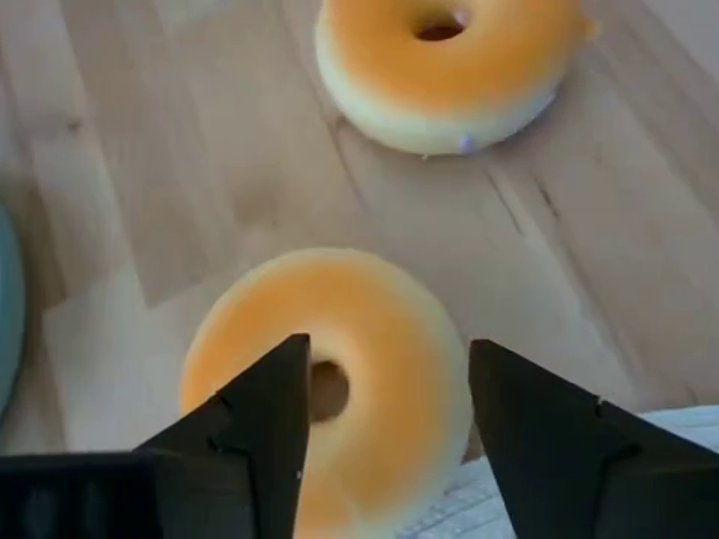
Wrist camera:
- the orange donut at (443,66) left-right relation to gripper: Right.
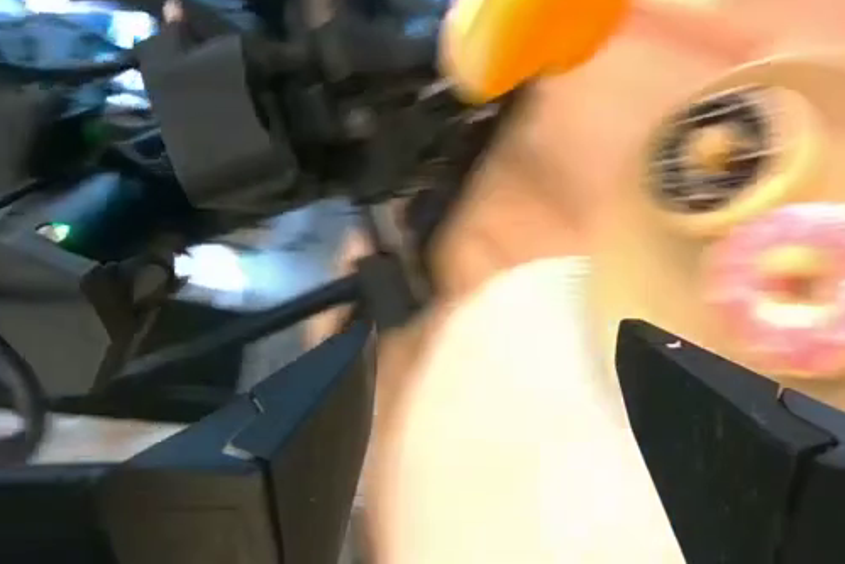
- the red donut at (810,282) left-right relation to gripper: Right.
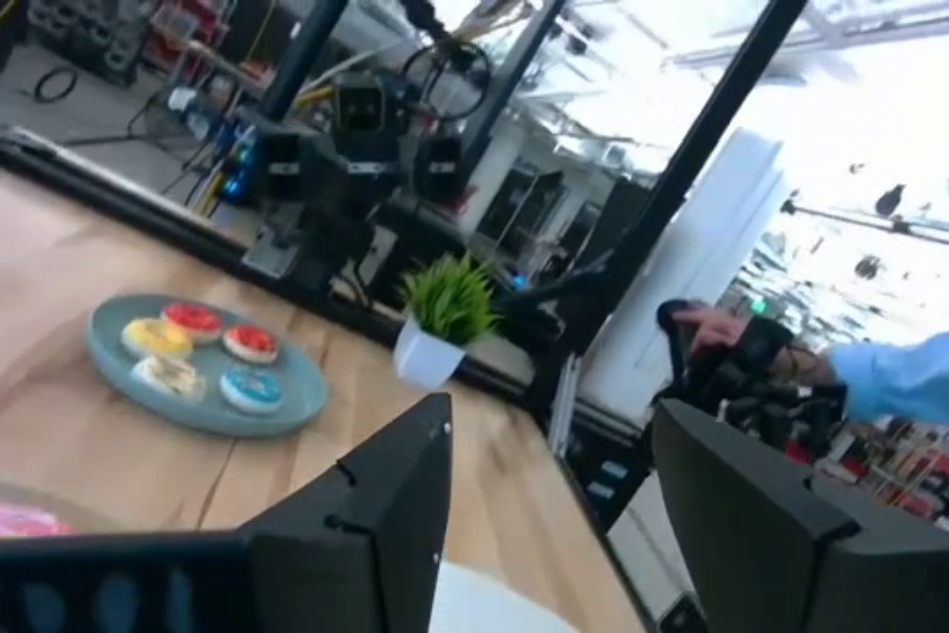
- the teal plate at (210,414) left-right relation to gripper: Left.
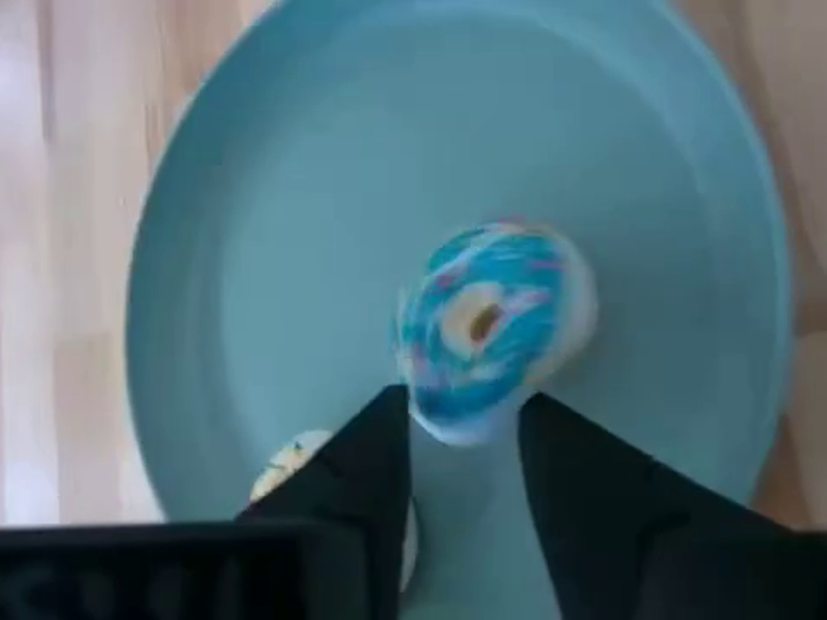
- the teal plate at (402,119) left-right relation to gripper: Left.
